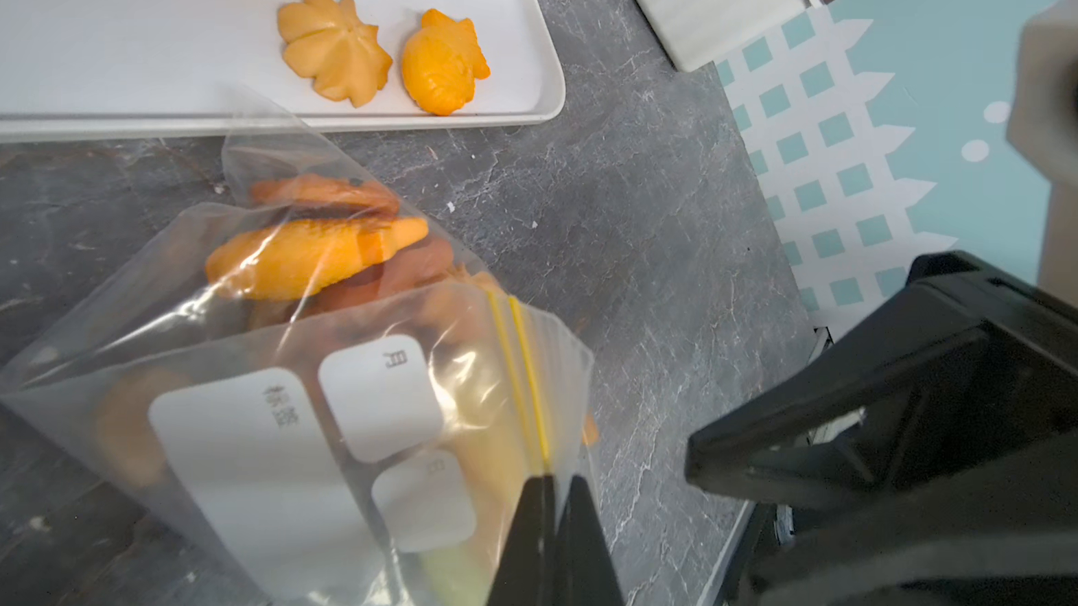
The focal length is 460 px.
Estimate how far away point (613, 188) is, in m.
0.316
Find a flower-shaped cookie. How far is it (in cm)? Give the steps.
Position in the image: (335, 53)
Endpoints: (301, 76), (361, 22)
Size in pixels = √((361 - 301)² + (76 - 22)²) = 81 px
True size ≈ 3.1 cm
Depth = focal length · true size / size in pixels = 460 · 3.1 / 81 = 17.6 cm
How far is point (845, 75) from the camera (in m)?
0.525
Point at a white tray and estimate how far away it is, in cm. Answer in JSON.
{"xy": [33, 44], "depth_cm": 12.0}
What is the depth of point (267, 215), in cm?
12.5
